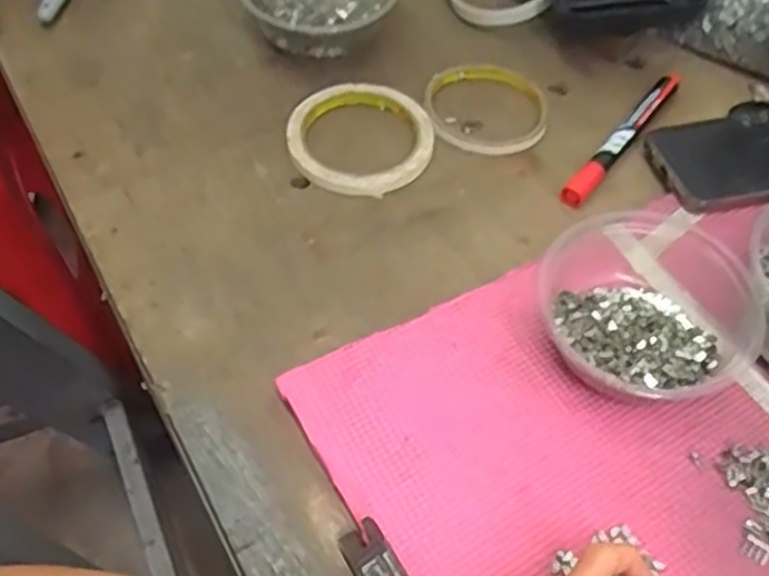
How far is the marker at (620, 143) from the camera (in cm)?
54.8
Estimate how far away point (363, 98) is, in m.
0.544
